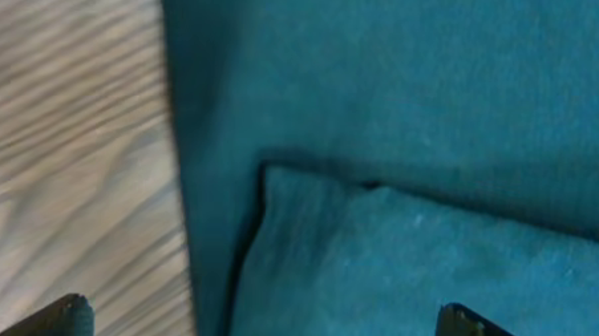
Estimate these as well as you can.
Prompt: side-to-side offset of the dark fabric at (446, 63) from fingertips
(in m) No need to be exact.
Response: right by 0.07 m

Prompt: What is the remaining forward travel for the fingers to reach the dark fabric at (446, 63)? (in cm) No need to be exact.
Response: 9 cm

